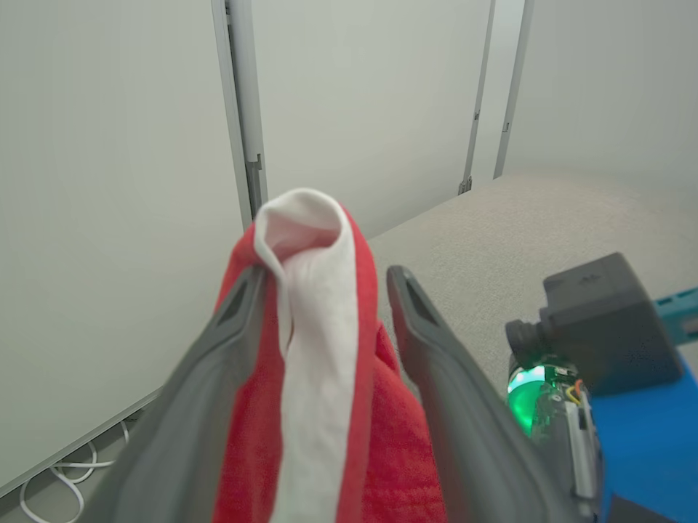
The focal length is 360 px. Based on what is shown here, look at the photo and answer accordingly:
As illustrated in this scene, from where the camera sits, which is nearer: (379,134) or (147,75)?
(147,75)

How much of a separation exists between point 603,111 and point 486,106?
39.3 cm

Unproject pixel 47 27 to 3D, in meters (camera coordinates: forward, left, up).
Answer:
(0.408, 0.382, 0.297)

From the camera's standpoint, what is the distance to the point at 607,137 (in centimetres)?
111.0

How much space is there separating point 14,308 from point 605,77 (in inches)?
60.09

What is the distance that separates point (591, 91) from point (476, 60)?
399 millimetres

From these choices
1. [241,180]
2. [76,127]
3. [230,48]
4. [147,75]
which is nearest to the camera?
[76,127]

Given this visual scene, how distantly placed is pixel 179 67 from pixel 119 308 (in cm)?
42.0

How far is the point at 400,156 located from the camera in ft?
3.647

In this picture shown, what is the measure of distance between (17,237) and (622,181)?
1.379 m

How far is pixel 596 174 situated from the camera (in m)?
1.079

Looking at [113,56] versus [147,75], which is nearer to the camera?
[113,56]

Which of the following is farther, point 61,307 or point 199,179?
point 199,179

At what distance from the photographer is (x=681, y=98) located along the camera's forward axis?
954 mm

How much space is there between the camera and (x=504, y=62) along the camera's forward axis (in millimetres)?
1241

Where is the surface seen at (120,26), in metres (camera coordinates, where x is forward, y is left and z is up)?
(0.468, 0.323, 0.334)

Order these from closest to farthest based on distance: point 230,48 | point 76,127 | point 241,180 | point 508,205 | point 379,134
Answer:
1. point 76,127
2. point 230,48
3. point 241,180
4. point 508,205
5. point 379,134

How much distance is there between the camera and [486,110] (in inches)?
53.29

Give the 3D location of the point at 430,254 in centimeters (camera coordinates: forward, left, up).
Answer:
(61.2, -13.9, 1.2)

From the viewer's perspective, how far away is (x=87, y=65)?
0.455 m

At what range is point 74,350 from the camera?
56.3 cm

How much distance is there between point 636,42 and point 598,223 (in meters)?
0.685

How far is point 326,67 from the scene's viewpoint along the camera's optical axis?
30.33 inches
